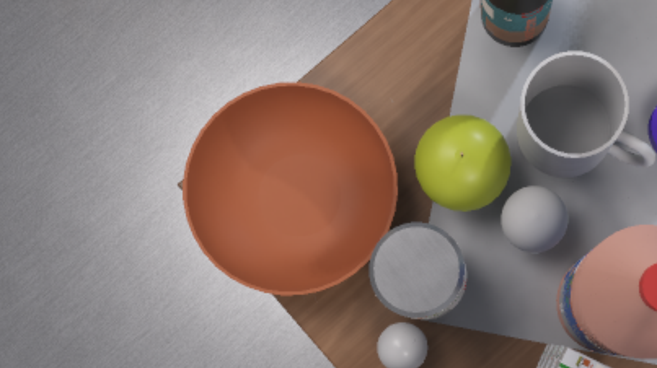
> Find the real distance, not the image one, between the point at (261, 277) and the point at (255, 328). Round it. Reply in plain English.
approx 69 cm
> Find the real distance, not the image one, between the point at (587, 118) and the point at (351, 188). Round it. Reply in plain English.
approx 22 cm
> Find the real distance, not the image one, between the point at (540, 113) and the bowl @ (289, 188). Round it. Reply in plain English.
approx 23 cm
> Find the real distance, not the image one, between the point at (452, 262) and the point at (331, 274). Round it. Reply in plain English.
approx 13 cm
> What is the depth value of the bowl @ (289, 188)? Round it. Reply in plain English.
It's 94 cm away.
